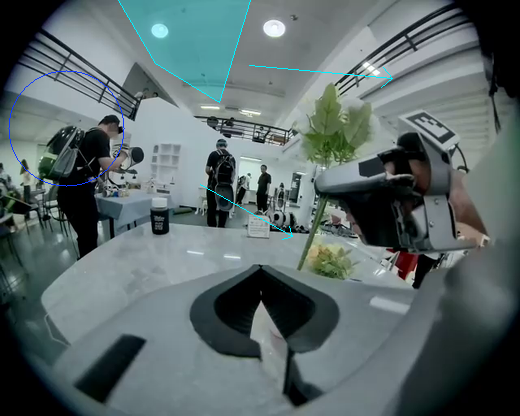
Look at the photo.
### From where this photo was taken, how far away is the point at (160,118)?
2.53 m.

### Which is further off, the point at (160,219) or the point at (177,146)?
The point at (177,146).

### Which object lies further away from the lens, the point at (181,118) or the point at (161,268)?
The point at (181,118).

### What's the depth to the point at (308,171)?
2.90 m.

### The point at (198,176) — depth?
3.22 m.

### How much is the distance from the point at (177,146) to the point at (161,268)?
3.77 m.

